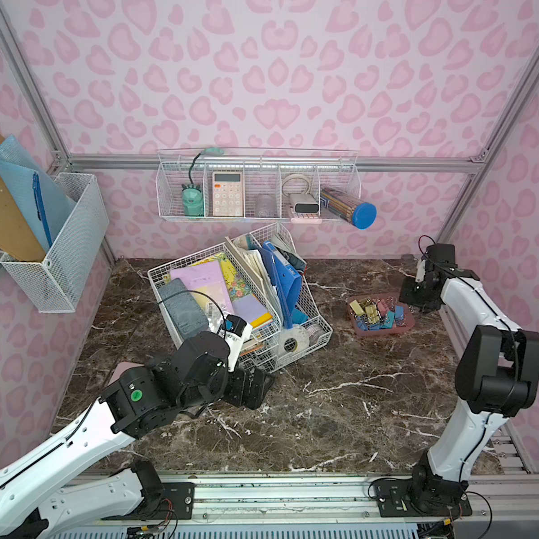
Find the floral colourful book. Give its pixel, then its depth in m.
(236, 285), 0.881 m
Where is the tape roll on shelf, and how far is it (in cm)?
(291, 176), 97.2 cm
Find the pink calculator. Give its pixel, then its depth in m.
(227, 187), 0.963 m
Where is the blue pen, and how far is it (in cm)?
(41, 214), 68.9 cm
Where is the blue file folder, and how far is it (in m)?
(285, 280), 0.895 m
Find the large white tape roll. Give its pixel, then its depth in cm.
(301, 337), 94.9 cm
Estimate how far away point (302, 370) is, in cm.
95.2
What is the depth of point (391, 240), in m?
1.22
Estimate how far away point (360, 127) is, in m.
0.92
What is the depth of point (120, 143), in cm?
93.7
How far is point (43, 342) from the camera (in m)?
0.90
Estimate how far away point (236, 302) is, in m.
0.85
